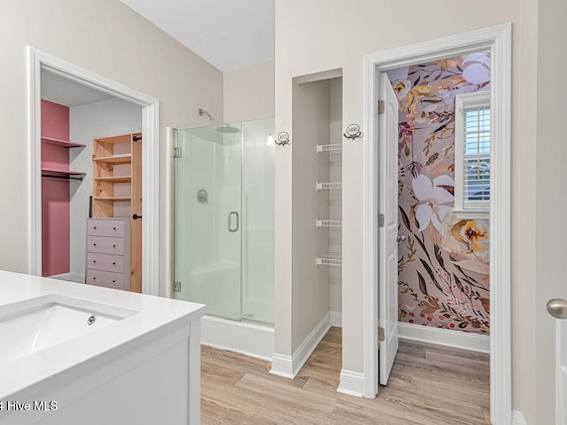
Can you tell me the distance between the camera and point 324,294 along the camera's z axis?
283 centimetres

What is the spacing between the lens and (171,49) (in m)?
2.78

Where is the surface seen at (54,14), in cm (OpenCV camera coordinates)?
(-146, -126, 191)

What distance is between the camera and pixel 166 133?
272cm

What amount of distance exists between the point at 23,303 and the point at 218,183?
1798 mm

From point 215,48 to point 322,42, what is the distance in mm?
1492

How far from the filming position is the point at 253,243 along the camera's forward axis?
2.53 metres

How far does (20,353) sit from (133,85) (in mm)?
2135

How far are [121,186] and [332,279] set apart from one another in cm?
314

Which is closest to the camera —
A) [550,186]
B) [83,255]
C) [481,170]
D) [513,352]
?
[550,186]

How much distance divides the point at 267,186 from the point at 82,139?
134 inches

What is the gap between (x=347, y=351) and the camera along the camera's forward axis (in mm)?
1879

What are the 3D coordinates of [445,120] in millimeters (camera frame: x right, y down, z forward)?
(1311, -744, 2442)

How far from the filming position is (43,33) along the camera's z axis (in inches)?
72.9

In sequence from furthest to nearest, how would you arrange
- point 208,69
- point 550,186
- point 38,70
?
1. point 208,69
2. point 38,70
3. point 550,186

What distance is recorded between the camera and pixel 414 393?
1843 millimetres

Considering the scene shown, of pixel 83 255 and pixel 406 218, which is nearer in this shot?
pixel 406 218

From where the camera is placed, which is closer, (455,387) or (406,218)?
(455,387)

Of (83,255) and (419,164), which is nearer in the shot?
(419,164)

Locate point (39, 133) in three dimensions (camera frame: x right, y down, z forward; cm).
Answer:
(-150, -48, 185)

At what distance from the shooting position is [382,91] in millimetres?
1871

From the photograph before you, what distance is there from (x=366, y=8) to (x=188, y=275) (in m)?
2.44

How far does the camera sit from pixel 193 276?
2729 mm
